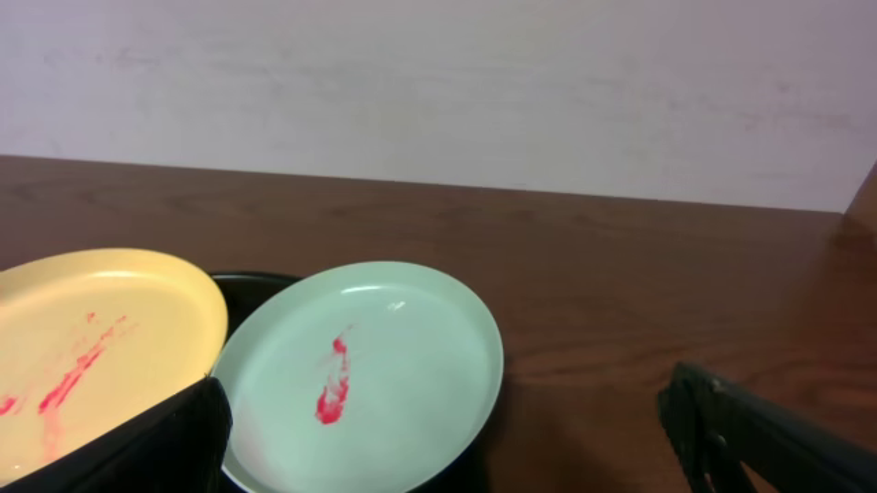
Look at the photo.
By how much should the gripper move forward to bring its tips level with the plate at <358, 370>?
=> The fingertips would come level with the plate at <358, 370> after a forward move of 0.155 meters.
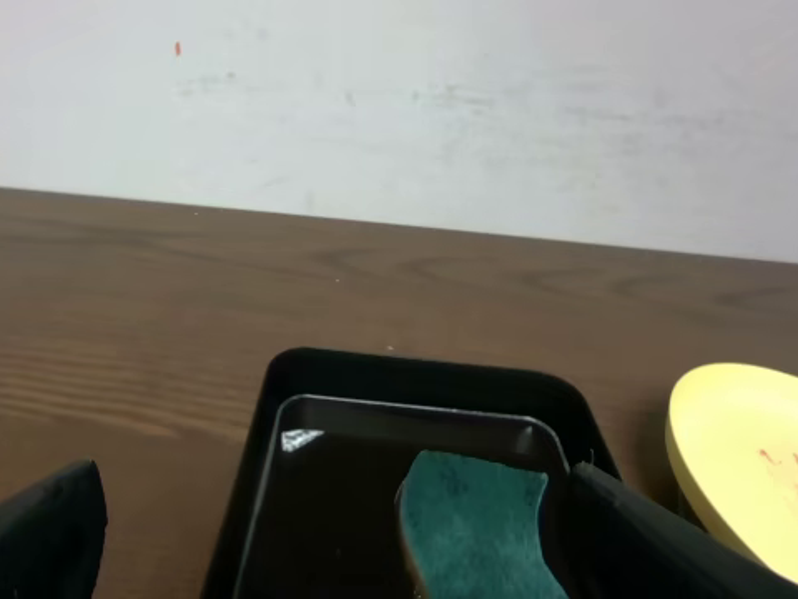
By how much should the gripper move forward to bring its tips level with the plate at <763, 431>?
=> The fingertips would come level with the plate at <763, 431> after a forward move of 0.188 meters.
